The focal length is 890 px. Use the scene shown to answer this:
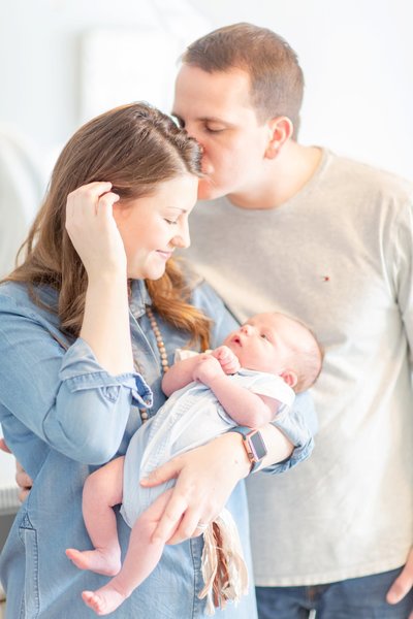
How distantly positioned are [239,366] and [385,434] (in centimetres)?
43

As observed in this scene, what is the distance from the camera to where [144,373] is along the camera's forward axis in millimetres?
1427

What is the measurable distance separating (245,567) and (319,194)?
0.73m

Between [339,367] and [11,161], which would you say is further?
[11,161]

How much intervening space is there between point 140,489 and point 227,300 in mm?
539

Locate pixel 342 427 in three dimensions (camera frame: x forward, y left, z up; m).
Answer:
(1.67, -0.25, -0.22)

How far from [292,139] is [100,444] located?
2.77 feet

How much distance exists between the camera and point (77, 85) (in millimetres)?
2529

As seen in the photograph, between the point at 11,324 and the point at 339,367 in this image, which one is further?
the point at 339,367

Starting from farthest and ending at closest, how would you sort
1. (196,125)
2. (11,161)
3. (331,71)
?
1. (331,71)
2. (11,161)
3. (196,125)

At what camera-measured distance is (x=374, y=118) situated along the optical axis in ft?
9.24

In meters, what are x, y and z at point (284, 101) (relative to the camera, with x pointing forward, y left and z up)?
(1.74, -0.15, 0.41)

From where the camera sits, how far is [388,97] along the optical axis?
9.20 feet

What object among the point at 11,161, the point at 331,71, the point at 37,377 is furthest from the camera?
the point at 331,71

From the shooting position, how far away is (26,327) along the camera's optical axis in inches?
50.7

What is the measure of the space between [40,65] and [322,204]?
1157mm

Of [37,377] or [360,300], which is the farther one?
[360,300]

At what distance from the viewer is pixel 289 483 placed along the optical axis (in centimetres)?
167

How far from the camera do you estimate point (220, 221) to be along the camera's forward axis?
5.80 ft

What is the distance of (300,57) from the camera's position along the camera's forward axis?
2.71 m

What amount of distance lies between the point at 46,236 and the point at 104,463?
0.37m

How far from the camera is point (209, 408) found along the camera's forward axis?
4.42 feet

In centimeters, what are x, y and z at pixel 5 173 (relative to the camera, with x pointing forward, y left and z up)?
(218, 49, 33)
